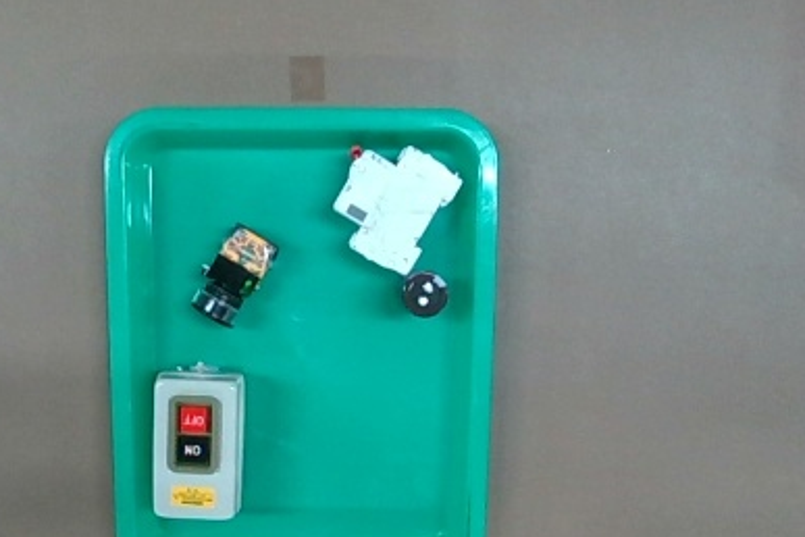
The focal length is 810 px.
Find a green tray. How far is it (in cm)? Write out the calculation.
Location: (327, 465)
Edge pixels: (109, 344), (494, 347)
Span in pixels = √((494 - 109)² + (347 - 344)²) = 385 px
Physical span ≈ 26.4 cm
Distance from the camera = focal length × physical span / span in pixels = 810 × 26.4 / 385 = 55.5 cm
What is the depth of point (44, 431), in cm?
59.3
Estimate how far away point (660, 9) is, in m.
0.541
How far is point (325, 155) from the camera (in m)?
0.557
